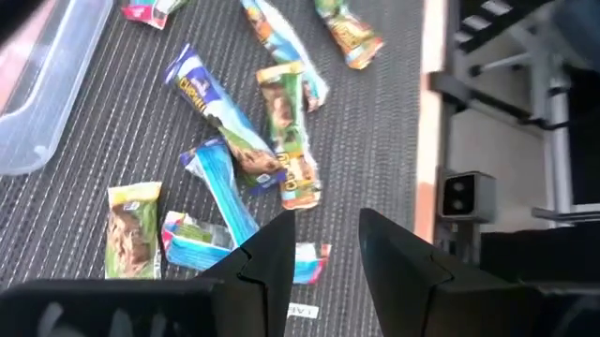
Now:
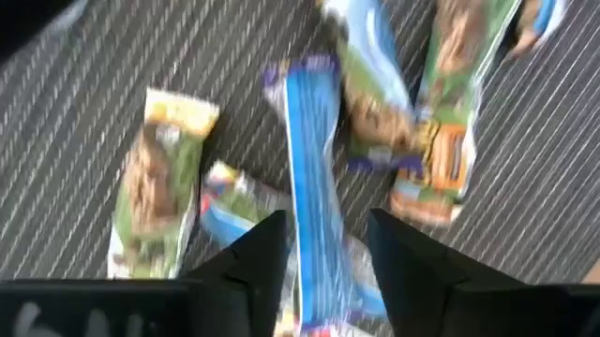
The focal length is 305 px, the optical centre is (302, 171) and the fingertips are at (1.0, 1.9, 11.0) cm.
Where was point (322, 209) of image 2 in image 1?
[245, 225]
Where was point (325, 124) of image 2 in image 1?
[227, 172]
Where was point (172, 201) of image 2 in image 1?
[145, 247]
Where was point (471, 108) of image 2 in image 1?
[302, 141]
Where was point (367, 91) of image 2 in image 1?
[242, 146]
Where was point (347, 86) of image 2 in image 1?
[230, 148]
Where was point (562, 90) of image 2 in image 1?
[347, 122]
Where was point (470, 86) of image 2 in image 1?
[296, 131]
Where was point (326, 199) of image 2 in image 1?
[245, 218]
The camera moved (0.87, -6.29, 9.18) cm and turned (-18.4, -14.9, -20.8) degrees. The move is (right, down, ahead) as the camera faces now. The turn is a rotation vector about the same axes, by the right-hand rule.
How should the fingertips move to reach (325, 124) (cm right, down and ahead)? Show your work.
Same point in image 1: (227, 172)
Lens distortion: small
Corrected for the turn = (227, 172) rotated by (18.4, 14.9, 20.8) degrees = (328, 60)
Shift in y = 60 - 124 = -64 px
Pixels from centre = 60 - 171 = -111 px
Depth = (focal length * move down - pixels from centre * move ahead) / shift = (305 * (-6.29) - (-111) * 9.18) / (-64) = (-1918.45 - (-1018.98)) / (-64) = -899.47 / (-64) = 14.1 cm
Right of the camera = (x - centre x) * depth / focal length = (325 - 302) * 14.1 / 305 = 1.1 cm
Down from the camera = (y - centre y) * depth / focal length = (124 - 171) * 14.1 / 305 = -2.2 cm
Offset = (right, down, depth) - fingertips = (1.1, -2.2, 14.1) - (1.0, 1.9, 11.0) = (0.1, -4.1, 3.1) cm
Between the fingers? no
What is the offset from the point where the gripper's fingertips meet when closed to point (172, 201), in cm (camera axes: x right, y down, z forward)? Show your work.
Same point in image 1: (145, 247)
Lens distortion: small
Corrected for the turn = (145, 247) rotated by (18.4, 14.9, 20.8) degrees = (237, 105)
Shift in y = 105 - 201 = -96 px
Pixels from centre = 105 - 171 = -66 px
Depth = (focal length * move down - pixels from centre * move ahead) / shift = (305 * (-6.29) - (-66) * 9.18) / (-96) = (-1918.45 - (-605.88)) / (-96) = -1312.57 / (-96) = 13.7 cm
Right of the camera = (x - centre x) * depth / focal length = (172 - 302) * 13.7 / 305 = -5.8 cm
Down from the camera = (y - centre y) * depth / focal length = (201 - 171) * 13.7 / 305 = 1.3 cm
Offset = (right, down, depth) - fingertips = (-5.8, 1.3, 13.7) - (1.0, 1.9, 11.0) = (-6.8, -0.6, 2.7) cm
Between the fingers? no
